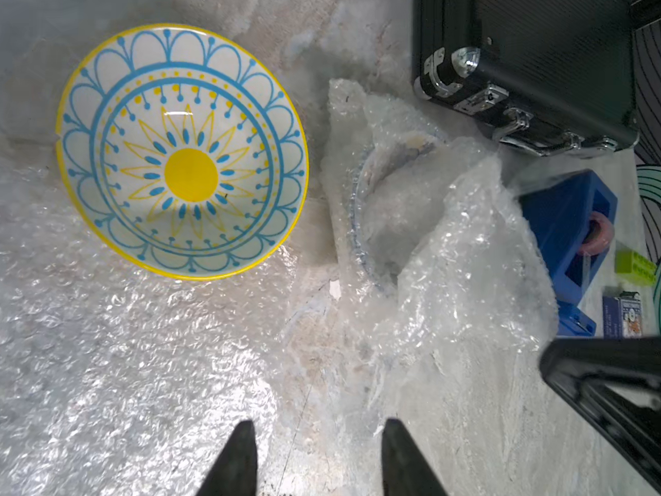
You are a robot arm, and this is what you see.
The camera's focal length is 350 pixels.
[INFO] fingertip-to-flat bubble wrap at (45,348) lateral offset: left: 6 inches
[INFO] the crumpled wrap at (446,251) lateral position vs fingertips: right: 3 inches
[INFO] end-effector offset to the pale bowl at (181,149): left: 3 inches / up: 1 inch / forward: 6 inches
[INFO] the crumpled wrap at (446,251) forward distance from tips along the tool axis: 5 inches
[INFO] remaining gripper advance to the flat bubble wrap at (45,348): 3 inches
